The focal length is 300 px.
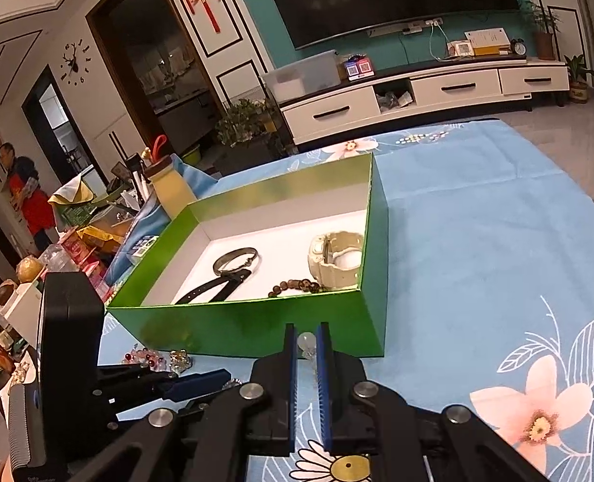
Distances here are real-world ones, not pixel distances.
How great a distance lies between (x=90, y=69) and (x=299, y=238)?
308.3cm

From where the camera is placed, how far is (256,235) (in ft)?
1.344

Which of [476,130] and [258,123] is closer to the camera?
[476,130]

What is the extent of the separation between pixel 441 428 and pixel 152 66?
4.716 m

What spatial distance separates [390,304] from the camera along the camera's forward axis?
0.773ft

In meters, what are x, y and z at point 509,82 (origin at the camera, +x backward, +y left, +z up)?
(-1.340, -1.326, 1.032)

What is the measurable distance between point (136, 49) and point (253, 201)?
4.283 m

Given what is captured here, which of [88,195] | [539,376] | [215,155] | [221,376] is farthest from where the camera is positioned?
[215,155]

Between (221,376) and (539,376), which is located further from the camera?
(221,376)

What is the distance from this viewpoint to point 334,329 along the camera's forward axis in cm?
18.8

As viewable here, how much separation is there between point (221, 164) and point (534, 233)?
1.912 metres

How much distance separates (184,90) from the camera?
364.7 centimetres

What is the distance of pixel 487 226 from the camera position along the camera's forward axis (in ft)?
0.840

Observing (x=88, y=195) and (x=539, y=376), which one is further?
(x=88, y=195)

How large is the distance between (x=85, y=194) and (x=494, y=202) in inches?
35.93

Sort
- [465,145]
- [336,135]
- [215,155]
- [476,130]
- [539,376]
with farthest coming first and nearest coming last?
[215,155], [336,135], [476,130], [465,145], [539,376]

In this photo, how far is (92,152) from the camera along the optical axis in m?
2.599

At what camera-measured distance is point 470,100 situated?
59.07 inches

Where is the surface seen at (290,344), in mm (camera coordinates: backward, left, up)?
(-103, 2, -37)

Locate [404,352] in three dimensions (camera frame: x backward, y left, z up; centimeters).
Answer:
(-19.5, -7.7, -8.0)

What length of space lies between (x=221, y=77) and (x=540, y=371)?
7.918ft

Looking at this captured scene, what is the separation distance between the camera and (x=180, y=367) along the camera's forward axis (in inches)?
10.17

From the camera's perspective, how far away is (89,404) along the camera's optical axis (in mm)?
100
